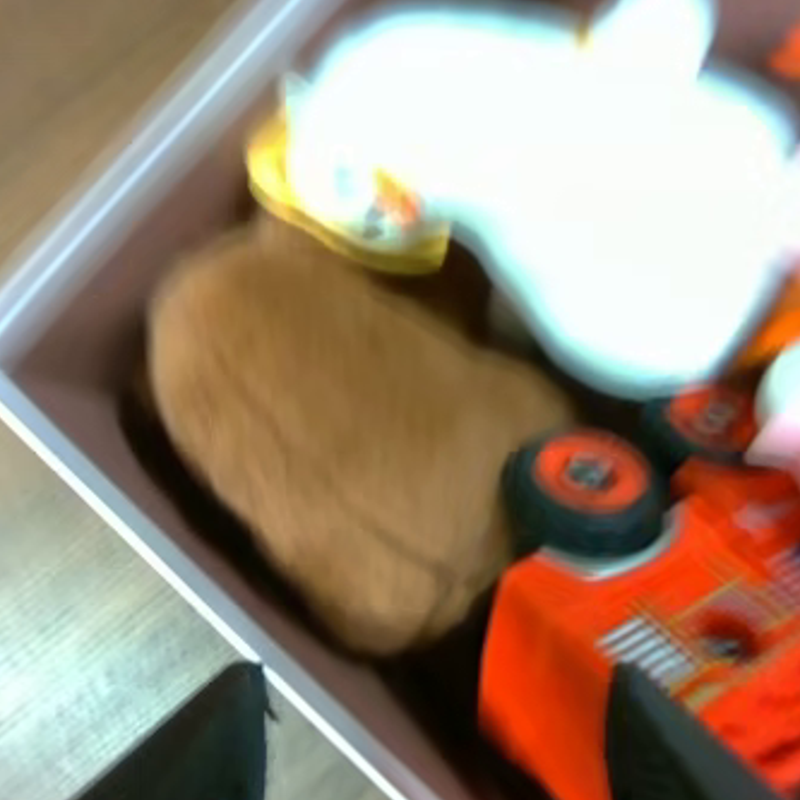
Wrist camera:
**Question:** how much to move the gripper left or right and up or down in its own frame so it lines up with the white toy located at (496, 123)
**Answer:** 1.2cm to the right, then 5.7cm up

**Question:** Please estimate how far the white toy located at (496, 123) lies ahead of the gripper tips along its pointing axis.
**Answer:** 10.6cm

